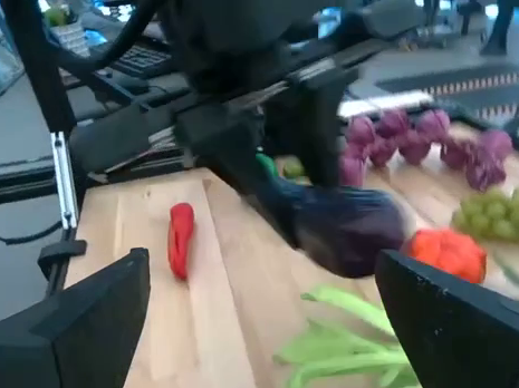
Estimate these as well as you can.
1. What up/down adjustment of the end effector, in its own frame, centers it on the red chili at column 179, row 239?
Move the gripper 14.7 cm down.
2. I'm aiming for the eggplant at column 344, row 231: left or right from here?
Confirmed: right.
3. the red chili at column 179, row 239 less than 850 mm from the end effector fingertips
Yes.
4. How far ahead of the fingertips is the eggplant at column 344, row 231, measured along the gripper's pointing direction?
It's 3.8 cm.
